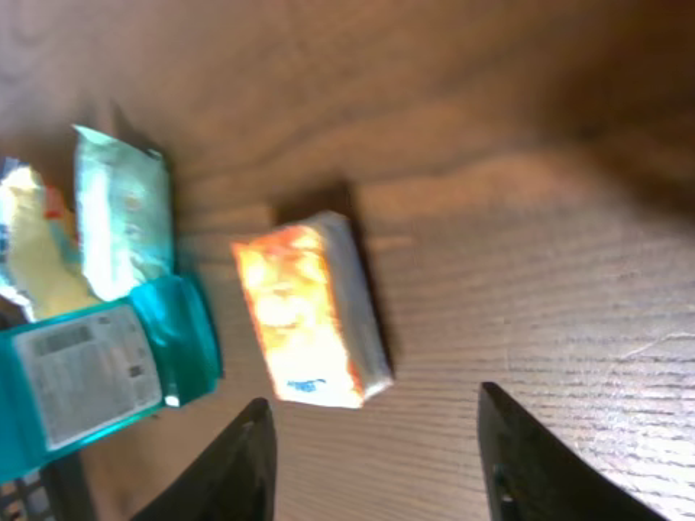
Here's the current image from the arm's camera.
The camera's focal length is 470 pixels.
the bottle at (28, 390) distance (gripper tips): 19.8 centimetres.
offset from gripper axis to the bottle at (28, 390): 15.5 centimetres left / 7.4 centimetres down.
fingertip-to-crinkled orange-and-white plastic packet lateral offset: 2.2 centimetres left.
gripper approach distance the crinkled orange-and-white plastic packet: 8.6 centimetres.
